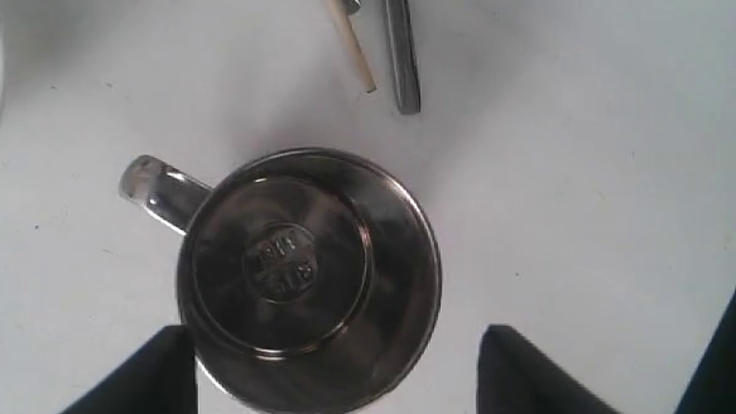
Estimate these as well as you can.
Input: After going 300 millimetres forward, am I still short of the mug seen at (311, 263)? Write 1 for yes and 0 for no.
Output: 0
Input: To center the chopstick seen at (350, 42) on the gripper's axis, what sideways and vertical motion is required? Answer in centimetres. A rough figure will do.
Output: Shift 1 centimetre right and 4 centimetres up.
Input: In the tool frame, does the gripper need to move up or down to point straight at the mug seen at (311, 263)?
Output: Go down.
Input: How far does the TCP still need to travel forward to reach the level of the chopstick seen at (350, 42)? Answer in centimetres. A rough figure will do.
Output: Around 18 centimetres to go.
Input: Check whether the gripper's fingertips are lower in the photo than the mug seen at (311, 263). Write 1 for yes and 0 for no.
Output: 1.
